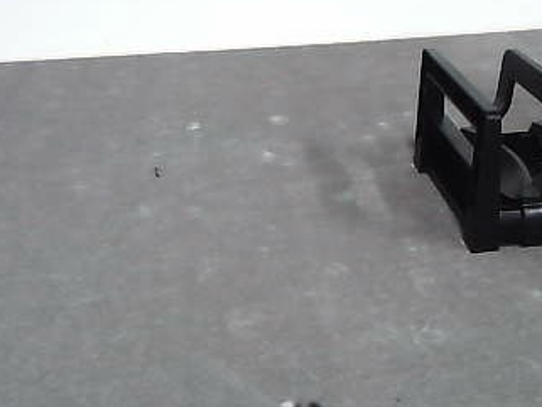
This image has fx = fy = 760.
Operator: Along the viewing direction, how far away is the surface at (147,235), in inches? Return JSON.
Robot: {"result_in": 17.4}
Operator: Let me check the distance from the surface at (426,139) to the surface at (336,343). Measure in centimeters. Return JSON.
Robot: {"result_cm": 19.7}
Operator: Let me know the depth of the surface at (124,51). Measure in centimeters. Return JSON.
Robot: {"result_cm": 76.6}
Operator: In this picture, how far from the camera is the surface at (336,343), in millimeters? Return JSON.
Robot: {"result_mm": 347}
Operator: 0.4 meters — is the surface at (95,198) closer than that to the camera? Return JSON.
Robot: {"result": false}
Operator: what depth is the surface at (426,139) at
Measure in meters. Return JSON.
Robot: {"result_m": 0.498}
